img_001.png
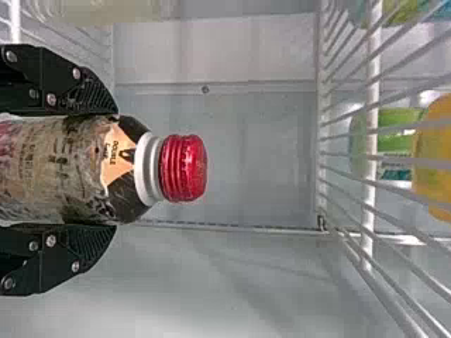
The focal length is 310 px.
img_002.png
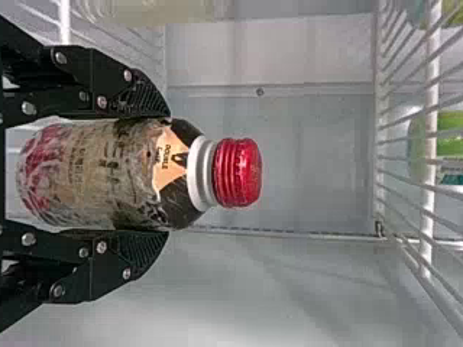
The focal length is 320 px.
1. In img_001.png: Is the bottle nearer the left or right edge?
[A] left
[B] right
[A]
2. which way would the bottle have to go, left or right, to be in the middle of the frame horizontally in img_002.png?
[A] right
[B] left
[A]
